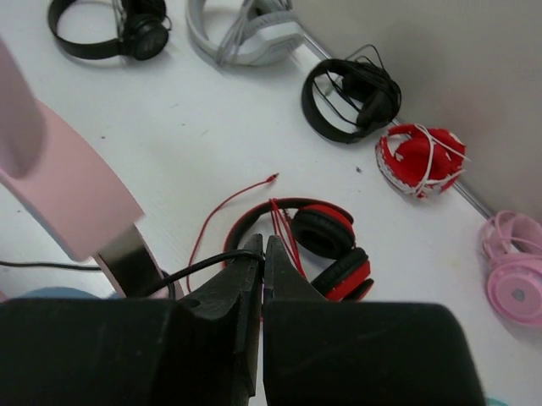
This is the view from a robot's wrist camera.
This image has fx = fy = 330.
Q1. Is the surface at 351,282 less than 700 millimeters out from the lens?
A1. Yep.

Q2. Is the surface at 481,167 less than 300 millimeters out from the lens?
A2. Nope.

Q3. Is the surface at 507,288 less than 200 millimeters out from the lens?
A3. Nope.

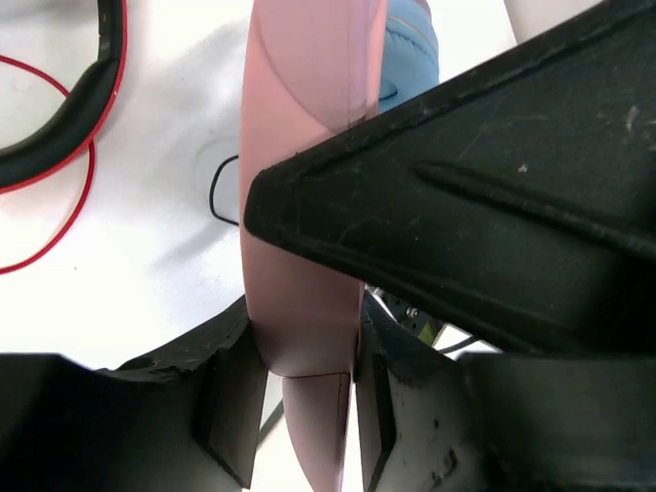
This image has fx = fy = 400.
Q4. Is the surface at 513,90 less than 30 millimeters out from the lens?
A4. Nope.

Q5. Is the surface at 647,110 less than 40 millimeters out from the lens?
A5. Nope.

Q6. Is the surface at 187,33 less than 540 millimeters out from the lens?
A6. Yep.

